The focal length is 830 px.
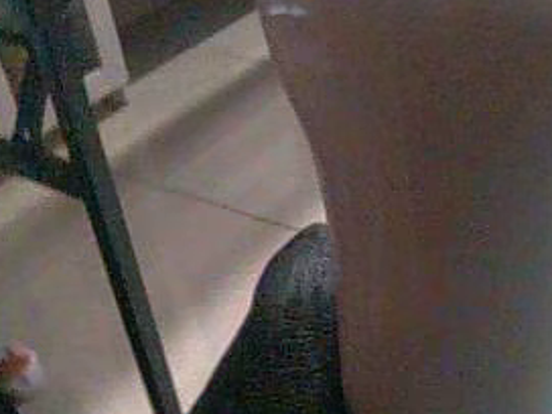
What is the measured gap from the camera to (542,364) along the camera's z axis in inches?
2.13

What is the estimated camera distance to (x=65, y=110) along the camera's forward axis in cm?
67.5

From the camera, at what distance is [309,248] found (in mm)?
76

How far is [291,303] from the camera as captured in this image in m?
0.07

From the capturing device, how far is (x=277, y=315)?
0.231 ft
